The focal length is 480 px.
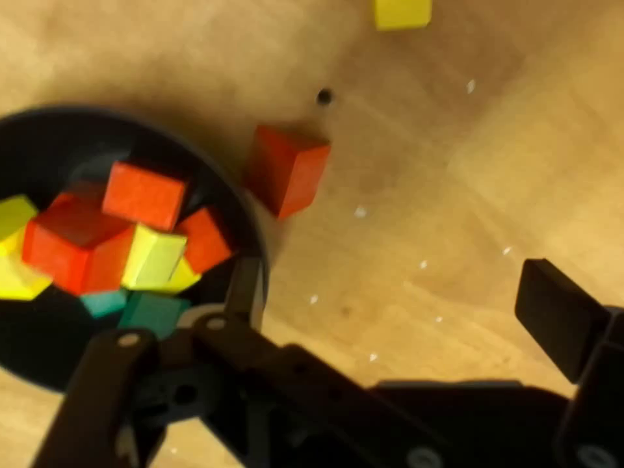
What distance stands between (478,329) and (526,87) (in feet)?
0.589

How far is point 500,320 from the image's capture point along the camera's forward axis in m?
0.362

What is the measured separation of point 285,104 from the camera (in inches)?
10.96

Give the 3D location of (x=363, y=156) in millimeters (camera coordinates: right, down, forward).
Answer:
(32, -48, 296)

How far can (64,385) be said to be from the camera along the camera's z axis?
0.861ft

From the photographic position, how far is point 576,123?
297mm

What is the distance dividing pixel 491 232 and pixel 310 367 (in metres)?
0.268

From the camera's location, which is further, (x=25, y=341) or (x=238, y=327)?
(x=25, y=341)

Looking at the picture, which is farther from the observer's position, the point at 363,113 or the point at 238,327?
the point at 363,113

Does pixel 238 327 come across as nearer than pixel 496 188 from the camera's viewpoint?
Yes

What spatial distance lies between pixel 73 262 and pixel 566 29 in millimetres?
293

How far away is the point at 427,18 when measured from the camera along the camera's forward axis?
0.799ft

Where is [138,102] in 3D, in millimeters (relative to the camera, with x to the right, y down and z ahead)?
(-99, -75, 272)

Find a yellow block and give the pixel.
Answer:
(402, 13)

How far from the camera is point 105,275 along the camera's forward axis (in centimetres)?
25.0

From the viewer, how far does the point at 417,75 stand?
276 mm

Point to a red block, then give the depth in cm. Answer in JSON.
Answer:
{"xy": [288, 171], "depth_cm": 25.5}

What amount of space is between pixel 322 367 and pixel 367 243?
0.236 m

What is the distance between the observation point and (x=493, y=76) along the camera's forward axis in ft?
0.919
